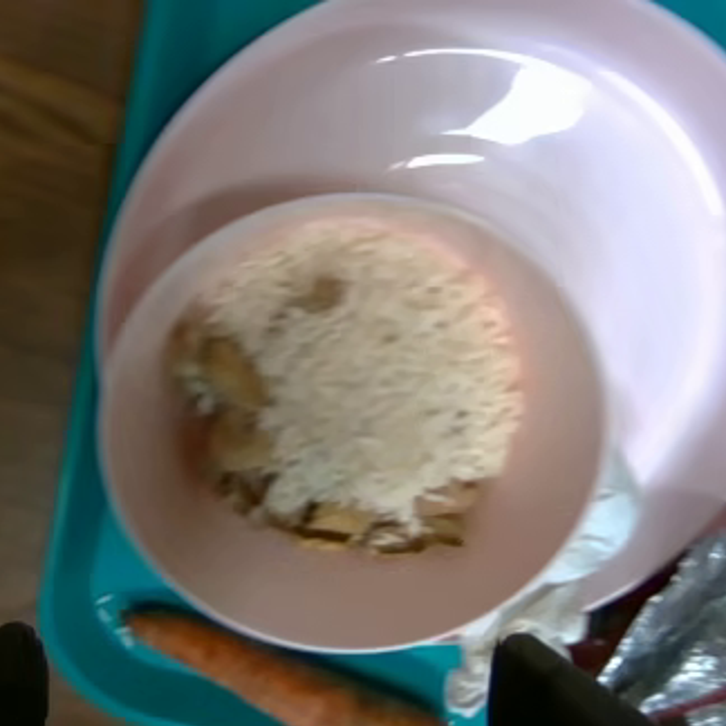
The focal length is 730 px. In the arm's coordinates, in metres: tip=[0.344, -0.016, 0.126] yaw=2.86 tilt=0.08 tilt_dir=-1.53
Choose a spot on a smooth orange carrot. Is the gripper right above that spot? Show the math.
Smooth orange carrot: pixel (366, 724)
Going straight down, the gripper lands at: (278, 387)
Offset right in the image ≈ 0.032 m
Offset up in the image ≈ -0.124 m
Image right, in the arm's axes = (cos(yaw), sin(yaw)) = (cos(2.86), sin(2.86)) = (-0.961, 0.278)
Image up, in the arm's axes = (-sin(yaw), cos(yaw)) = (-0.278, -0.961)
Move = offset right · image right + offset up · image up = 0.032 · (-0.961, 0.278) + (-0.124) · (-0.278, -0.961) = (0.004, 0.128) m
Goal = tip + move = (0.344, -0.016) + (0.004, 0.128) = (0.348, 0.112) m
Distance to move = √(0.004² + 0.128²) = 0.128 m
Lined up (within 0.02 m)? 0.128 ≥ 0.02, so no
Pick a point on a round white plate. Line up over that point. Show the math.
Round white plate: pixel (554, 113)
Going straight down, the gripper lands at: (278, 387)
Offset right in the image ≈ 0.069 m
Offset up in the image ≈ 0.068 m
Image right, in the arm's axes = (cos(yaw), sin(yaw)) = (cos(2.86), sin(2.86)) = (-0.961, 0.278)
Image up, in the arm's axes = (-sin(yaw), cos(yaw)) = (-0.278, -0.961)
Move = offset right · image right + offset up · image up = 0.069 · (-0.961, 0.278) + 0.068 · (-0.278, -0.961) = (-0.085, -0.046) m
Goal = tip + move = (0.344, -0.016) + (-0.085, -0.046) = (0.259, -0.062) m
Distance to move = √((-0.085)² + (-0.046)²) = 0.097 m
Already lined up (within 0.02 m)? 0.097 ≥ 0.02, so no
